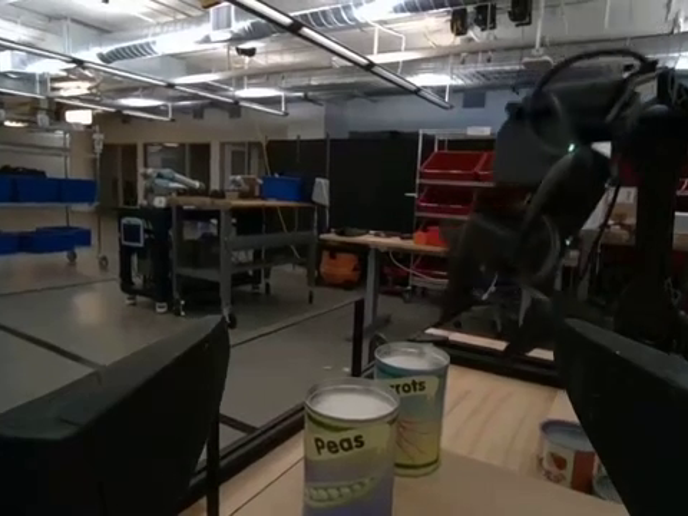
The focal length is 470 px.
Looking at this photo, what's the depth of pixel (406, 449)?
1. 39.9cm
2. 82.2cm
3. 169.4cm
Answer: 1
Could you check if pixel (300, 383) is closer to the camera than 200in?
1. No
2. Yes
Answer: 2
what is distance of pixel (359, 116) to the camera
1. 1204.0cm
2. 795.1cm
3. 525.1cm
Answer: 3
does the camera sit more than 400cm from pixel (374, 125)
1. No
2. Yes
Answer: 2
